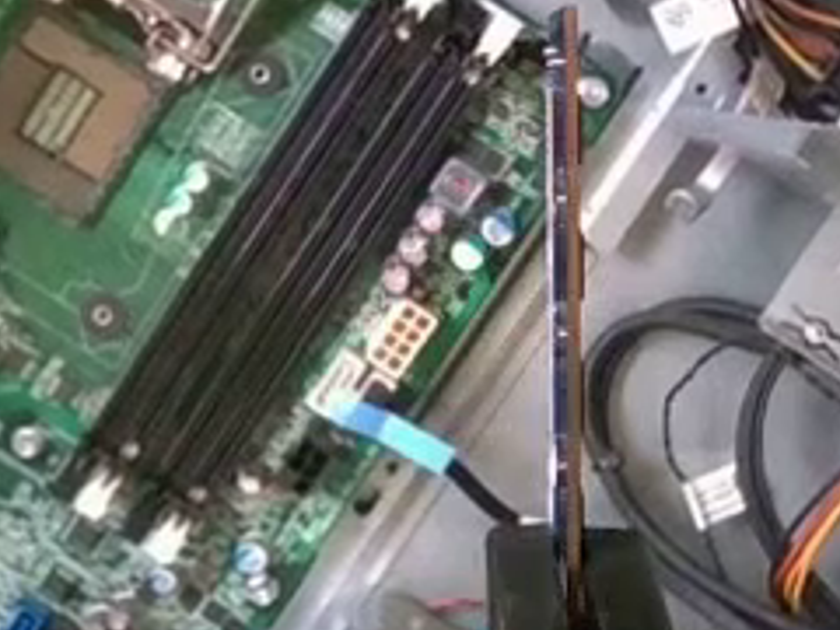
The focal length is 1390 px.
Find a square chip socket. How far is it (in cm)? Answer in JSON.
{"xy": [61, 110], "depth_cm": 35.5}
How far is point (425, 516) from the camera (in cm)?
38.3
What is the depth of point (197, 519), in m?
0.362
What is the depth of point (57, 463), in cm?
36.3
